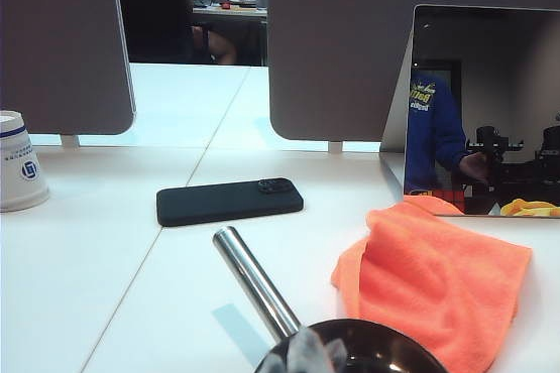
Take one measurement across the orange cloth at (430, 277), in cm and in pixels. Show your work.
True size ≈ 13.0 cm
Opposite edges: (367, 238), (509, 325)
Apparent size = √((509 - 367)² + (325 - 238)²) = 167 px
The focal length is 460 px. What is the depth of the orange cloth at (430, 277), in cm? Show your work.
Distance = focal length · true size / apparent size = 460 · 13.0 / 167 = 35.8 cm
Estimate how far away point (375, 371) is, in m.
0.265
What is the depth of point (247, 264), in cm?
30.2
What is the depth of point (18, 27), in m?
0.605
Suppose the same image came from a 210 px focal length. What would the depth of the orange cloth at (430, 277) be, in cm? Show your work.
Distance = focal length · true size / apparent size = 210 · 13.0 / 167 = 16.3 cm
